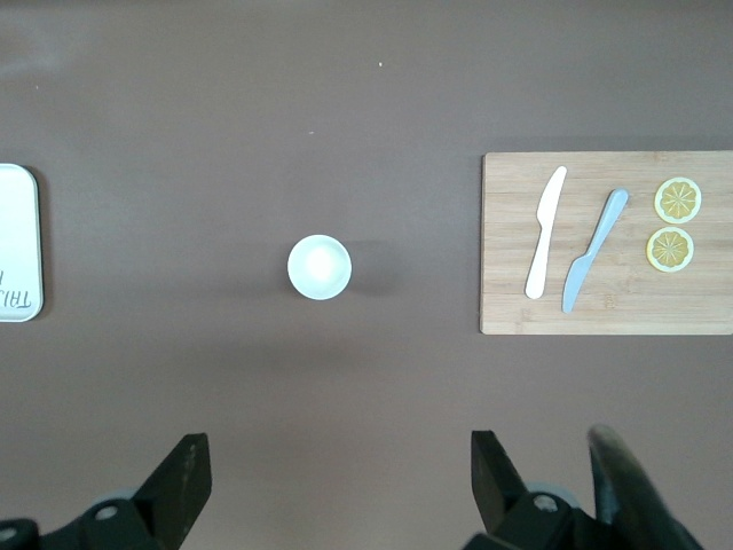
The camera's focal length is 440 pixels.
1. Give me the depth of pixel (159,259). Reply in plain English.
About 61 cm from the camera.
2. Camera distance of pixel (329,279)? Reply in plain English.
The camera is 52 cm from pixel (329,279).
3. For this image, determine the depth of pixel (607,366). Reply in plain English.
It's 60 cm away.
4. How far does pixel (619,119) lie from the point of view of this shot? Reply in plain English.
Its depth is about 57 cm.
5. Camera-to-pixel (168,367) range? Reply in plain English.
Close to 62 cm.
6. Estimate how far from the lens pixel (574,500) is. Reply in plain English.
I'd estimate 61 cm.
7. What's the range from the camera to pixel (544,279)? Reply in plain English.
57 cm or so.
